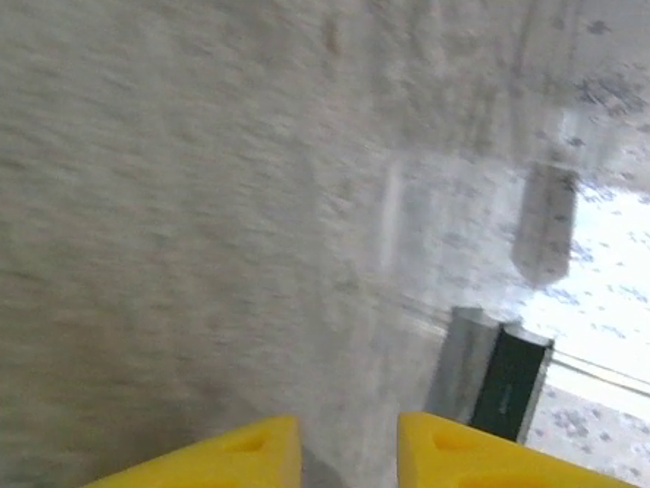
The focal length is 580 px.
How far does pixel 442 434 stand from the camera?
0.266 feet

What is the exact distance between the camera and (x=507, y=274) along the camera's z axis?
41.7 centimetres

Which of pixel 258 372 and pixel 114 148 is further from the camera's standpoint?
pixel 258 372

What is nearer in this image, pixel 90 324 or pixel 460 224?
pixel 90 324

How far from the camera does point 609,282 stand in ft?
2.035

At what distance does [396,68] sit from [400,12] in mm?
12

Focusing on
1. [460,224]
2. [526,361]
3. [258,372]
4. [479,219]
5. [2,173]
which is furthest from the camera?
[526,361]

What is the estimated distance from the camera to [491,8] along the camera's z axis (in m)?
0.181

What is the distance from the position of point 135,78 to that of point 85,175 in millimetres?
12

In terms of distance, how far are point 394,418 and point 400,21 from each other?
156 millimetres

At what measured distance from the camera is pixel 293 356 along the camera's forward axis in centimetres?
12.3

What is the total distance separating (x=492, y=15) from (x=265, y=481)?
0.167 m

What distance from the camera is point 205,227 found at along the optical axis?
83 mm

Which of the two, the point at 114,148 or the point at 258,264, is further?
the point at 258,264

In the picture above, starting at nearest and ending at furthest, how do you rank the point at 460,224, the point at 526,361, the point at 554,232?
the point at 460,224 → the point at 526,361 → the point at 554,232

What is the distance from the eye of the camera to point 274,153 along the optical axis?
0.306ft

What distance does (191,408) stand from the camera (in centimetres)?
9.4

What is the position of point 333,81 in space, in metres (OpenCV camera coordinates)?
(0.001, -0.029, 0.103)

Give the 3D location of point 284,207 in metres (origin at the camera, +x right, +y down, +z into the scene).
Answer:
(-0.007, -0.006, 0.101)

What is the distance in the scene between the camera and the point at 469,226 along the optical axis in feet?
0.819

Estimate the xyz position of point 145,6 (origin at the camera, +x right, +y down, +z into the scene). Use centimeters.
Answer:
(-1.9, -2.6, 6.2)

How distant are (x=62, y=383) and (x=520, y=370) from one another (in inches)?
17.97

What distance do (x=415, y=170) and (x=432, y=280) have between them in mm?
67
